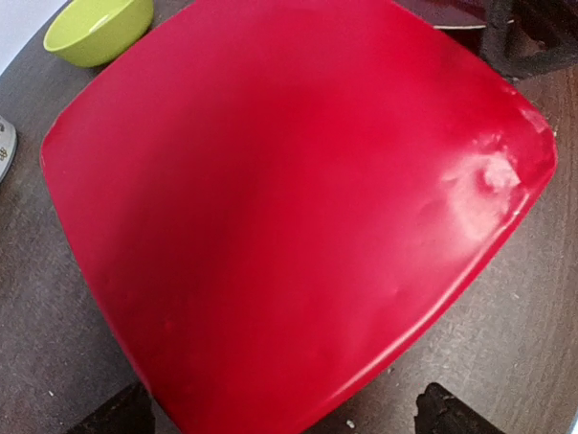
For the fingers to line up with the green bowl at pixel column 93, row 31, the hand should shift 14.7 cm to the left.
In the end effector frame, the vertical misalignment between the approach axis and the green bowl at pixel column 93, row 31 is 15.7 cm up.
The gripper's remaining advance to be level with the green bowl at pixel column 93, row 31 is 16.8 cm.
